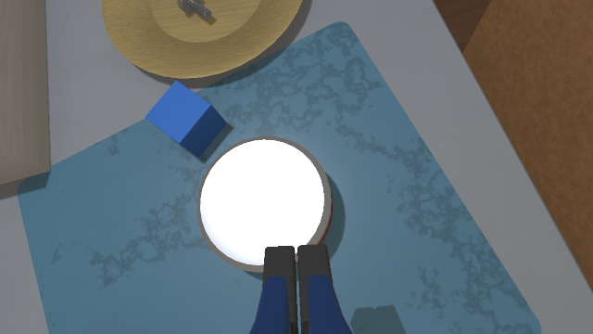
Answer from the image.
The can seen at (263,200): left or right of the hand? Left
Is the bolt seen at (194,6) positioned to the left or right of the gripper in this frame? Left
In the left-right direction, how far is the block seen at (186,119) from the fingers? Left 7.0 centimetres
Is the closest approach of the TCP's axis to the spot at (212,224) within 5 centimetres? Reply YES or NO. NO
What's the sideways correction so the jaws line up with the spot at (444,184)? Right 10.2 centimetres
